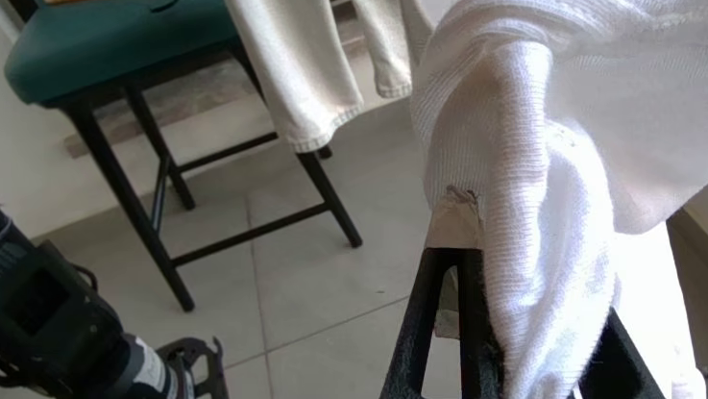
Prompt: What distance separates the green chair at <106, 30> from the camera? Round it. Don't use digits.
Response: one hundred ten centimetres

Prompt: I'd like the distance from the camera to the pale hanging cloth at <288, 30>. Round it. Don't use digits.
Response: ninety-two centimetres

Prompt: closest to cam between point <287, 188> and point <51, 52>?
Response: point <51, 52>

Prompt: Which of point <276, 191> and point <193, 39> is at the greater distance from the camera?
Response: point <276, 191>

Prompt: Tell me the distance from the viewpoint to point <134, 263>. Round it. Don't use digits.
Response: one hundred seventy-three centimetres

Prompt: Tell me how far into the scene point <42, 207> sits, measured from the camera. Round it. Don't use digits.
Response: one hundred eighty-five centimetres

